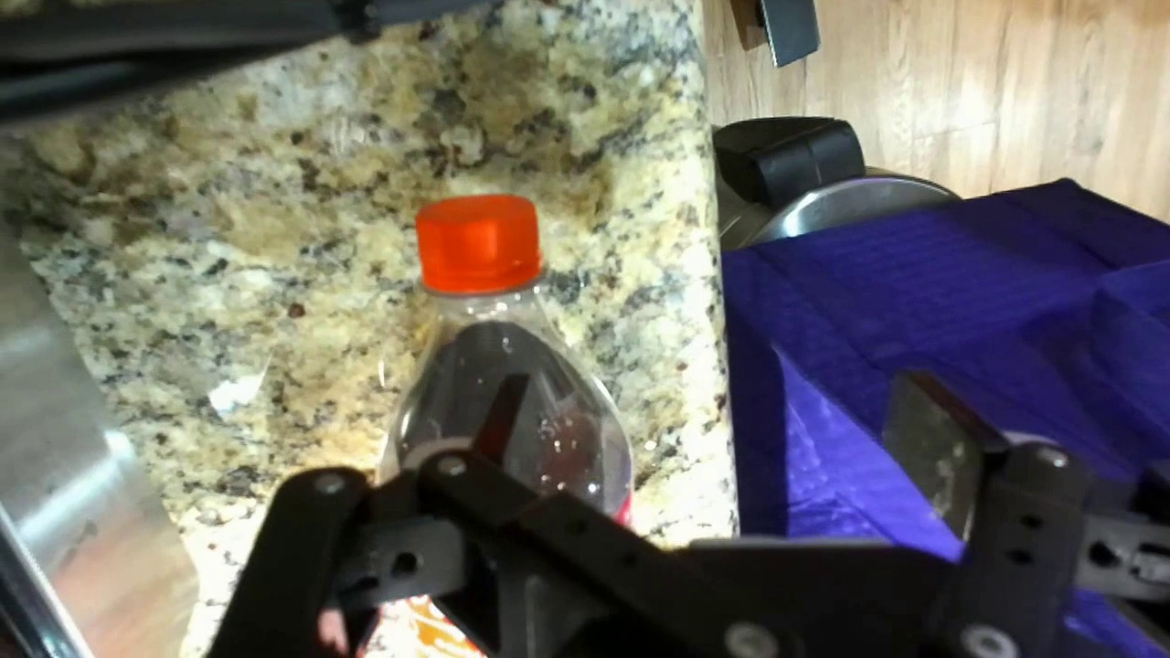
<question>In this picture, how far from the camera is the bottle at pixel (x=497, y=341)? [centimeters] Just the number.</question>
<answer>16.4</answer>
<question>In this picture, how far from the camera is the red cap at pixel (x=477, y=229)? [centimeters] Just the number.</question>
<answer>15.3</answer>
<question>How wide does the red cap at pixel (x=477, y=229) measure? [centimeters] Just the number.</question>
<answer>2.9</answer>
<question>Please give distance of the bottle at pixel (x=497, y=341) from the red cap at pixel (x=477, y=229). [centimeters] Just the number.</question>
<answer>2.8</answer>
